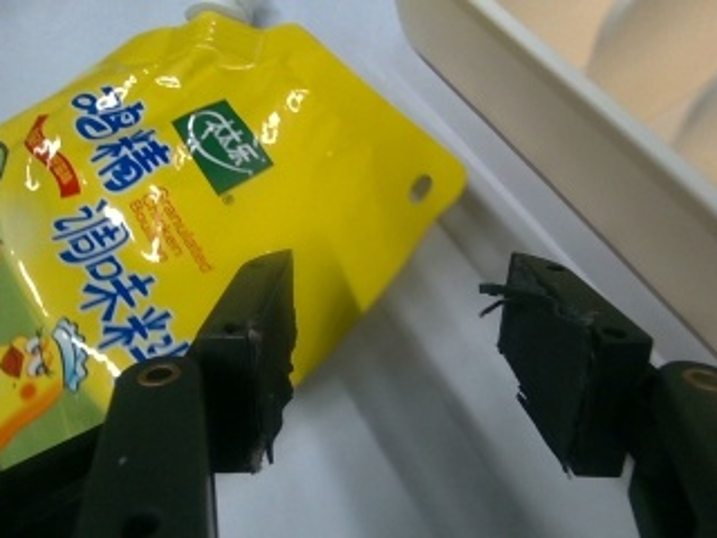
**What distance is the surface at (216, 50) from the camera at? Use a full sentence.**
The distance between the lens and the surface at (216, 50) is 167 mm.

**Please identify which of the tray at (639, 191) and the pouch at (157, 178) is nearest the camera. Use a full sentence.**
Checking the tray at (639, 191) against the pouch at (157, 178), the one with less depth is the tray.

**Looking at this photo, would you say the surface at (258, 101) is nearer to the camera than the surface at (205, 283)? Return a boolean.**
False

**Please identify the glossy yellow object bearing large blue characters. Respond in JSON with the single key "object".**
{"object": "pouch of granulated chicken bouillon"}

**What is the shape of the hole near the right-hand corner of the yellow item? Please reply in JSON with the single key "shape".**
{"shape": "round"}

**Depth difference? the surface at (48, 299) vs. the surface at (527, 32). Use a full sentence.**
The extra depth of the surface at (48, 299) over the surface at (527, 32) is 35 mm.

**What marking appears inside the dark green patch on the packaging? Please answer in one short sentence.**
The dark green patch bears white Chinese characters with a curved white line around them.

